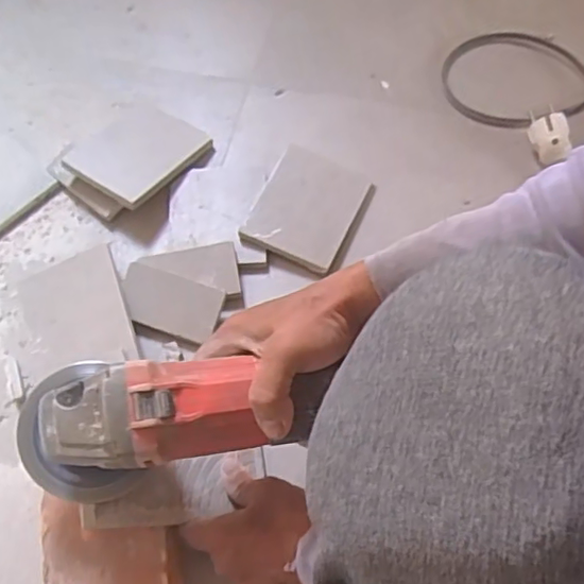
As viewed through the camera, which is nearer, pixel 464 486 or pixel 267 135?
pixel 464 486

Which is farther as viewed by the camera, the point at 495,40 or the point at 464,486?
the point at 495,40

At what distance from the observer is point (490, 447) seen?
13.3 centimetres

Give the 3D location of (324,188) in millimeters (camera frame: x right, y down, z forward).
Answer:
(32, -97, 642)

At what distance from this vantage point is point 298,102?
0.705 m

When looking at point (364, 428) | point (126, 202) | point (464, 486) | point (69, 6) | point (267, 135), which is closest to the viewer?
point (464, 486)

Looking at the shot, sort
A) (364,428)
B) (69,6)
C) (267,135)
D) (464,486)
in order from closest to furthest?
(464,486)
(364,428)
(267,135)
(69,6)

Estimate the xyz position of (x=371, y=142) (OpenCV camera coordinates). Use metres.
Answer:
(0.082, -0.148, 0.682)

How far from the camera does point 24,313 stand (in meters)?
0.570

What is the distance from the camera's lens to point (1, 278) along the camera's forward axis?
23.59 inches

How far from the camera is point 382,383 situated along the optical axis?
0.159 meters

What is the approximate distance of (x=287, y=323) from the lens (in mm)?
383

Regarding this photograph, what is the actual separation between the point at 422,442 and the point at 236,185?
52.2 centimetres

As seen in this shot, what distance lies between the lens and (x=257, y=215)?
0.612 meters

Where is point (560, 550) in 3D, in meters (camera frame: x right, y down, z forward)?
(0.056, 0.054, 0.123)

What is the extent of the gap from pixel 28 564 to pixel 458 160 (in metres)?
0.557

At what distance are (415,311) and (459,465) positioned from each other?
0.042 meters

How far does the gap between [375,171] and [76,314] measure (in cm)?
32.6

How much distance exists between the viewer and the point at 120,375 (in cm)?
37.7

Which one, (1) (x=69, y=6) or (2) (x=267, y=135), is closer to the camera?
(2) (x=267, y=135)

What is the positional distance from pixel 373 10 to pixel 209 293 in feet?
1.340

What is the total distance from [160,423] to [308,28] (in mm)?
549

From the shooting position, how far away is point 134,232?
0.621 m
